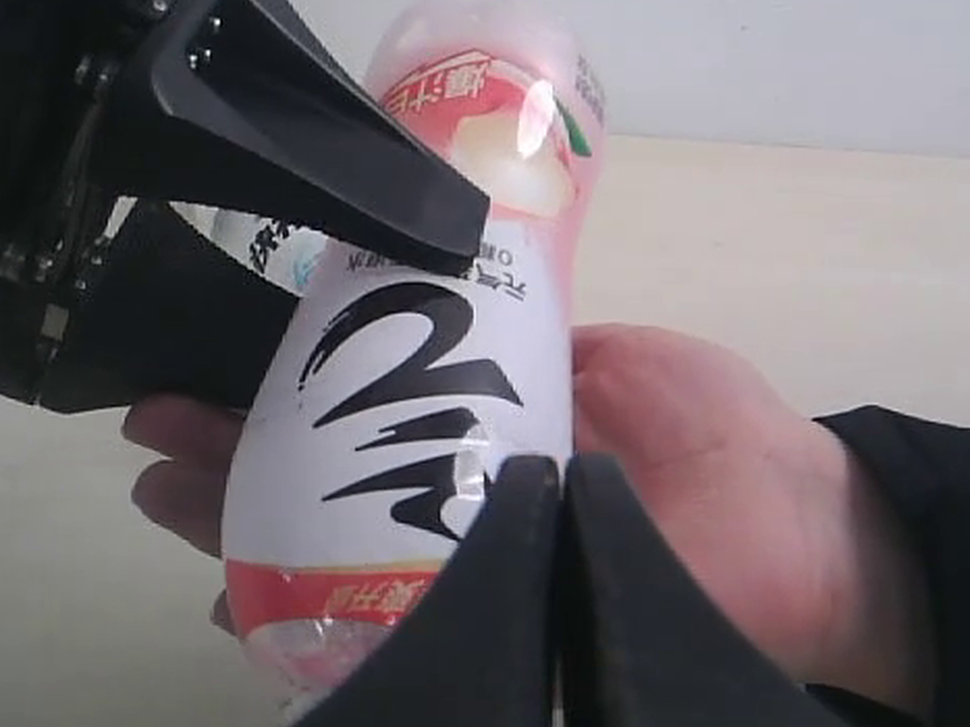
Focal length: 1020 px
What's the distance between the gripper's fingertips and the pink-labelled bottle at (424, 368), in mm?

48 millimetres

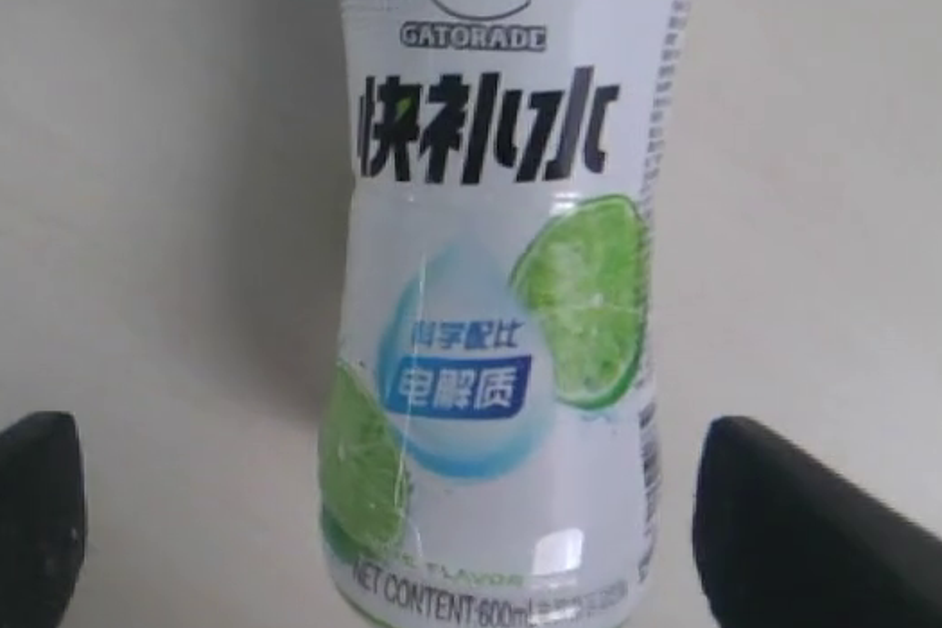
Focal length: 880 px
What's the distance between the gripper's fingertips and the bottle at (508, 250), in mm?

44 millimetres

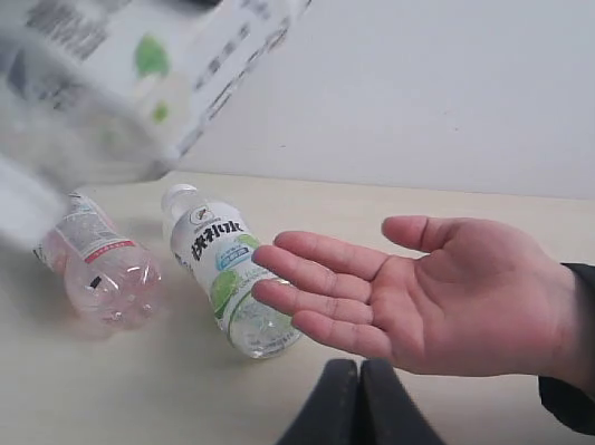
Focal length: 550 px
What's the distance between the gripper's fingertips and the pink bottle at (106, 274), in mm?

319 millimetres

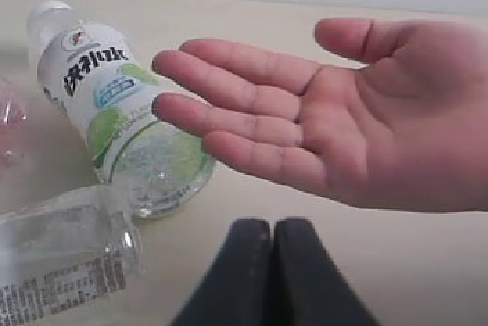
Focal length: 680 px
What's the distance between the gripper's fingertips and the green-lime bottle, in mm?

276 millimetres

